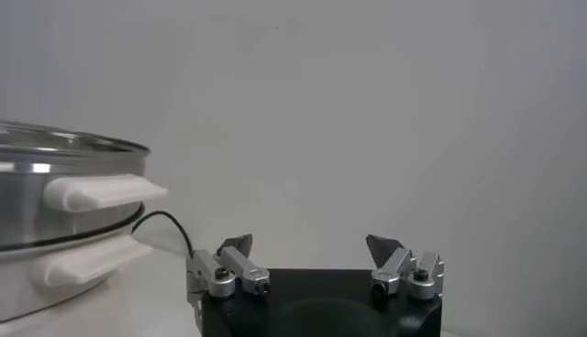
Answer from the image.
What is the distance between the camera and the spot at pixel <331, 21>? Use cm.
52.1
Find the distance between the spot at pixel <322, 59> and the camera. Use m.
0.526
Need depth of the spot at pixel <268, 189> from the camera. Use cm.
56.0
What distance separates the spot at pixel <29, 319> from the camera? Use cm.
22.9
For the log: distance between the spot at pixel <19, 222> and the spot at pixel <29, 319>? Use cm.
8.3
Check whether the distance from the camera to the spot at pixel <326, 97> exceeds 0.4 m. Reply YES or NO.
YES
